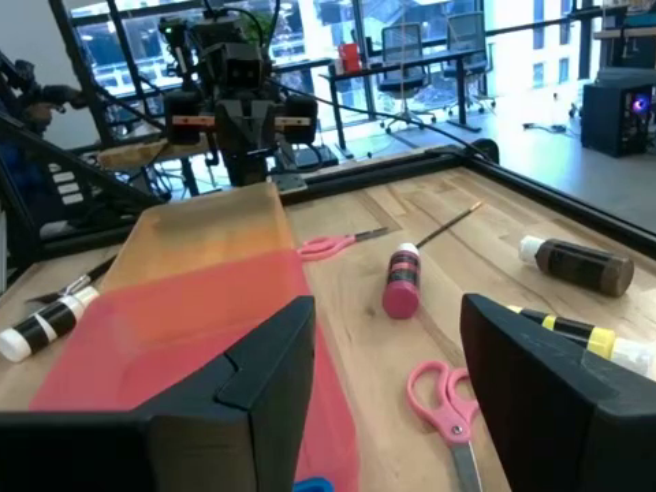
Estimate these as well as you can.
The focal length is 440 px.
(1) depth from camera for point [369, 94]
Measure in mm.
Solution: 4639
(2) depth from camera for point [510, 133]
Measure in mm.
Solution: 4252
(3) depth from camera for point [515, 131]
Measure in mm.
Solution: 4277
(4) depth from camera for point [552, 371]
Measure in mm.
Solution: 67
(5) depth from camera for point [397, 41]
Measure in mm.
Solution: 4466
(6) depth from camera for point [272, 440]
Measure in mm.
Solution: 68
